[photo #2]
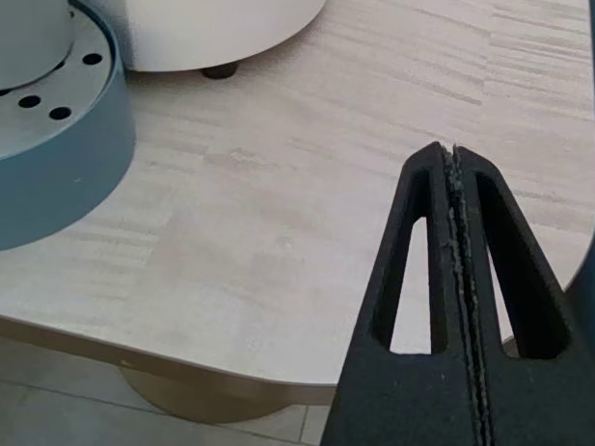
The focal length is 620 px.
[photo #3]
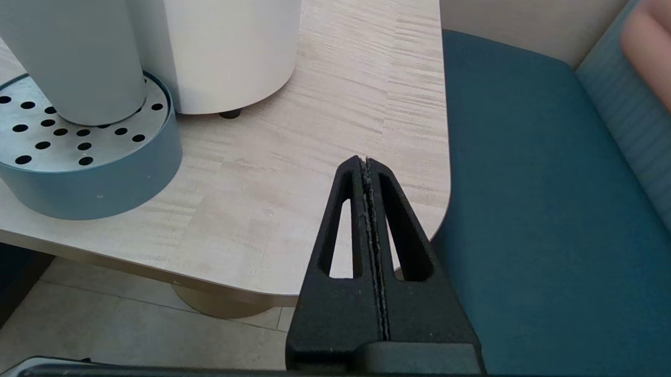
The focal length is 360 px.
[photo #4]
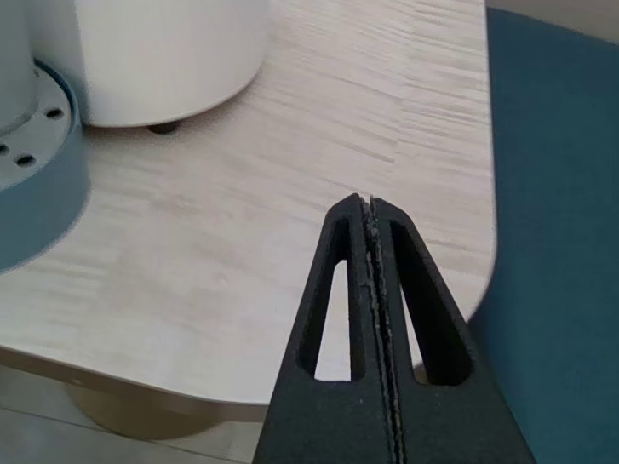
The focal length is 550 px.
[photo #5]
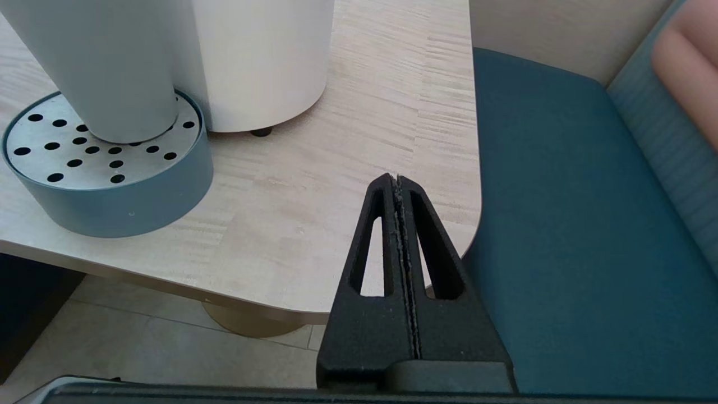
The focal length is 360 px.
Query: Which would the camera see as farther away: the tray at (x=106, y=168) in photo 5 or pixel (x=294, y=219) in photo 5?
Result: pixel (x=294, y=219) in photo 5
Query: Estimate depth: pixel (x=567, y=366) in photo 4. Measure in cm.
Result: 62.6 cm
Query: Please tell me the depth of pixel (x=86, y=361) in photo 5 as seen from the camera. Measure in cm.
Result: 90.1 cm
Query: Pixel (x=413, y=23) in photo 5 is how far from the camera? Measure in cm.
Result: 55.3 cm
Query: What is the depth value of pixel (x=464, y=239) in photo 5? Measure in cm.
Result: 29.1 cm
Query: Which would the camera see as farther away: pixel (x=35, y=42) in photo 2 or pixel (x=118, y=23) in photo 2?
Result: pixel (x=118, y=23) in photo 2
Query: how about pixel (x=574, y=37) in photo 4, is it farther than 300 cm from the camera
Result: no
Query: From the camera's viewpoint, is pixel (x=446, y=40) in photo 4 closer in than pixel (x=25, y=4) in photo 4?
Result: no
